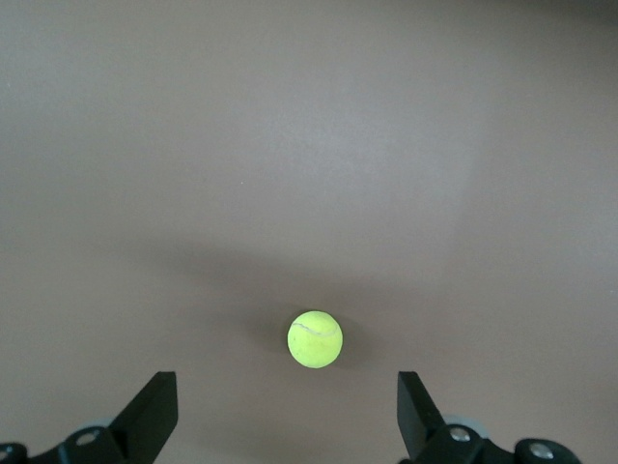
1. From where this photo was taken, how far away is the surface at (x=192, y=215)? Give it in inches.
The surface at (x=192, y=215) sits about 18.9 in away.
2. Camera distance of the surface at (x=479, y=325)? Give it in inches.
Approximately 19.5 in.
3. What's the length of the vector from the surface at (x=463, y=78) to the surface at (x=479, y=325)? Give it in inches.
About 12.4 in.
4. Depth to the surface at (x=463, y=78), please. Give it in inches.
Its depth is about 17.8 in.
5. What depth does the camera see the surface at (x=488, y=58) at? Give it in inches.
Roughly 17.6 in.
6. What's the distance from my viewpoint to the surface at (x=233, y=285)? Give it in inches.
Roughly 19.4 in.
